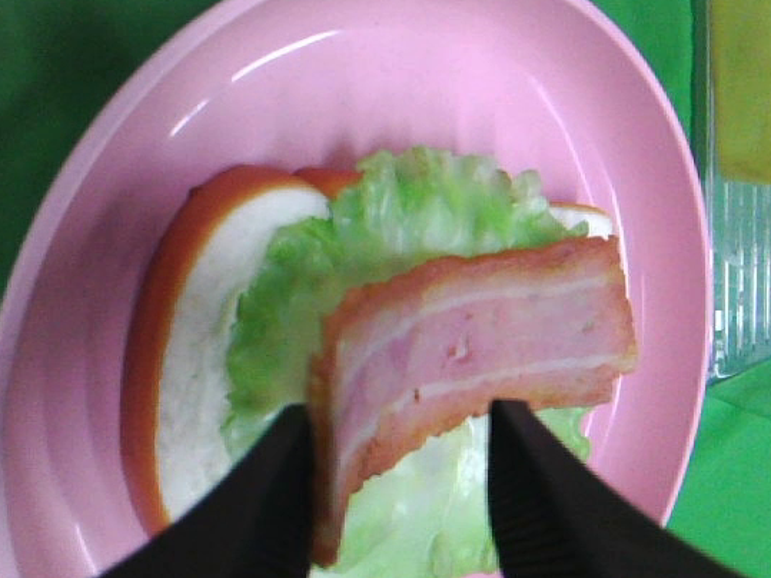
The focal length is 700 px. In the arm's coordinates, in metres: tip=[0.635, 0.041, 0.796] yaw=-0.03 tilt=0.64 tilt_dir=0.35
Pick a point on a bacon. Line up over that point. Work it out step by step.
Bacon: pixel (475, 344)
Going straight down, the gripper lands at: (364, 432)
Gap right in the picture ≈ 0.046 m
Gap up in the picture ≈ 0.005 m
Picture right, in the arm's axes = (cos(yaw), sin(yaw)) = (cos(-0.03), sin(-0.03)) = (1.000, -0.030)
Picture up, in the arm's axes = (-sin(yaw), cos(yaw)) = (0.030, 1.000)
Move = gap right · picture right + gap up · picture up = 0.046 · (1.000, -0.030) + 0.005 · (0.030, 1.000) = (0.046, 0.004) m
Target = tip + move = (0.635, 0.041) + (0.046, 0.004) = (0.681, 0.045) m
Distance to move = √(0.046² + 0.004²) = 0.046 m
Lined up to begin with (within 0.02 m)? 0.046 ≥ 0.02, so no
